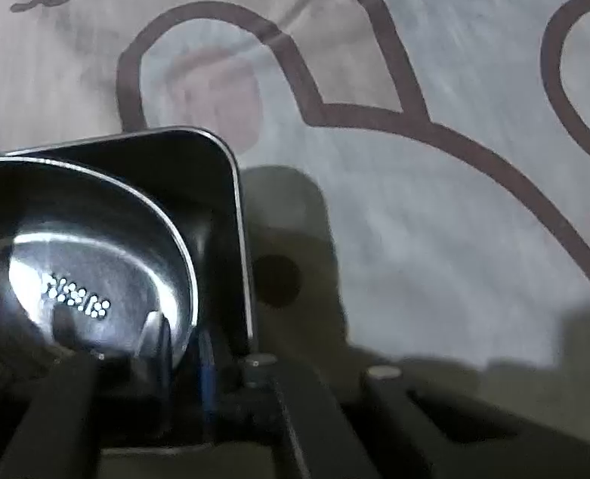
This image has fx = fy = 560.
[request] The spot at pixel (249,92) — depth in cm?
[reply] 23.9
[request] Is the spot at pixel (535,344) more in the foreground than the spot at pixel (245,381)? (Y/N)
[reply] N
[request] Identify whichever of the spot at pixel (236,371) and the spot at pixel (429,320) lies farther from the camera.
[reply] spot at pixel (429,320)
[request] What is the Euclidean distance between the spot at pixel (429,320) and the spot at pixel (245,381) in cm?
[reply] 12.0
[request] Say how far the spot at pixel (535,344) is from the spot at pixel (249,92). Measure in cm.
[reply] 15.9
